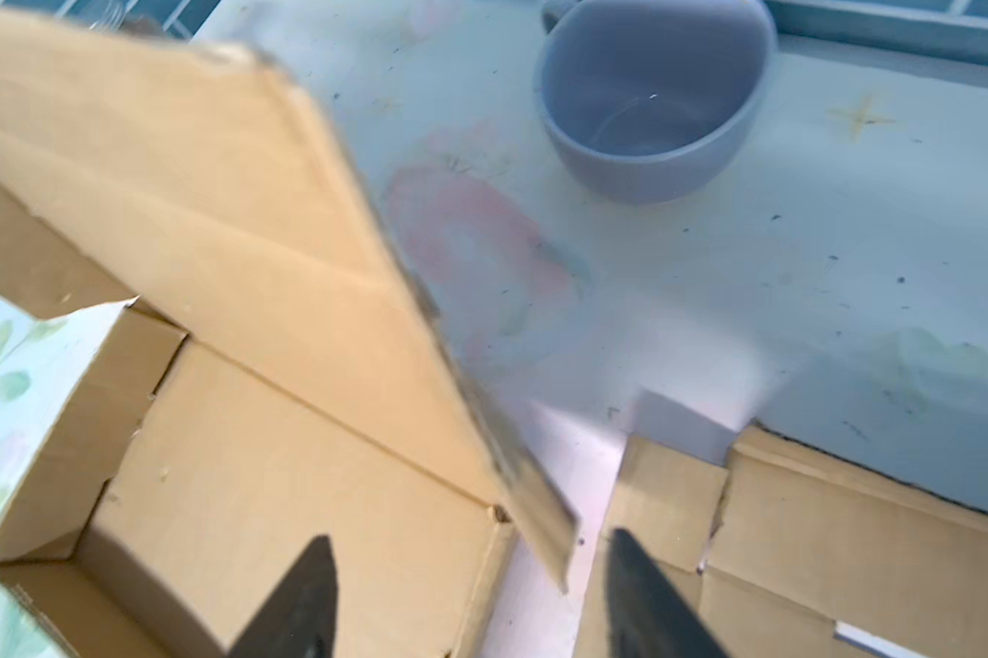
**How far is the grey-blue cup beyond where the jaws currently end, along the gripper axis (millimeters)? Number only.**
275

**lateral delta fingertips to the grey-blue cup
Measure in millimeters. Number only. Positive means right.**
127

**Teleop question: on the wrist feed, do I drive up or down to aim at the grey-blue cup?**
up

